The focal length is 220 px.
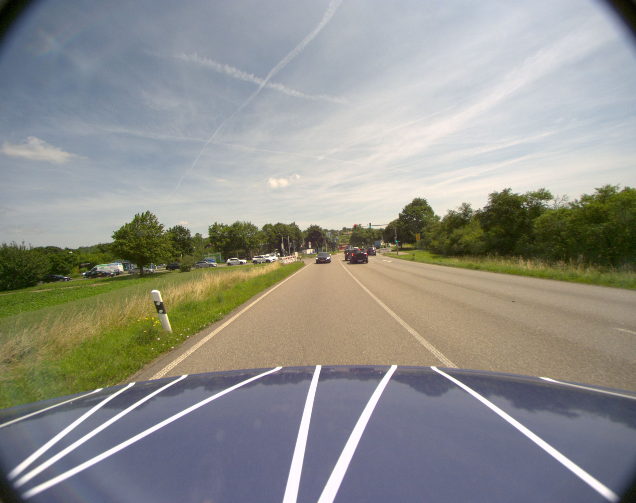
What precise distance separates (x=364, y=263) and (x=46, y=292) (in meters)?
35.3

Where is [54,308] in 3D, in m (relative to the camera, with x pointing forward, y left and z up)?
(15.72, 18.67, -3.82)

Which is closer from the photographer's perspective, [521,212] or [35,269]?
[521,212]

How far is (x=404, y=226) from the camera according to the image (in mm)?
61929

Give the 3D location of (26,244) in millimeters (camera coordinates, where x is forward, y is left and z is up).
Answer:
(32885, 43049, 1435)

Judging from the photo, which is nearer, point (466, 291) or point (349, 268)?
point (466, 291)

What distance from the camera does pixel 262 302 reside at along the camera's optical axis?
766 centimetres

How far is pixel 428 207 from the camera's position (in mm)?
61802

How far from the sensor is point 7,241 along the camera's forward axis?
32103 millimetres

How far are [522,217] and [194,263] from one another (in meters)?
45.7

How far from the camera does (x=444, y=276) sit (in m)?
11.9

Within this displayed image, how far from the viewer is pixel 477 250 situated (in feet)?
94.5

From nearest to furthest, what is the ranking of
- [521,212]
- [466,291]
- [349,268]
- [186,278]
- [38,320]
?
[466,291] < [38,320] < [349,268] < [521,212] < [186,278]

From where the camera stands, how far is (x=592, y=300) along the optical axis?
6.21m

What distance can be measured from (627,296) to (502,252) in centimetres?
1991

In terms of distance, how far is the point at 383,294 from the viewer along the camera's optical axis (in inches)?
325

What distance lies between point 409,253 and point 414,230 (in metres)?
22.6

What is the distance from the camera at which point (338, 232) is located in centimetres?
5760

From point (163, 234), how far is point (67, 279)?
2176cm

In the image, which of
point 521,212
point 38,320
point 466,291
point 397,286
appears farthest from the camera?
point 521,212

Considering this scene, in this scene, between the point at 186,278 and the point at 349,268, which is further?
the point at 186,278

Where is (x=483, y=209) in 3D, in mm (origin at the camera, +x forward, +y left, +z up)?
(24080, -17652, 4762)

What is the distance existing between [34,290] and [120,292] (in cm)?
2132
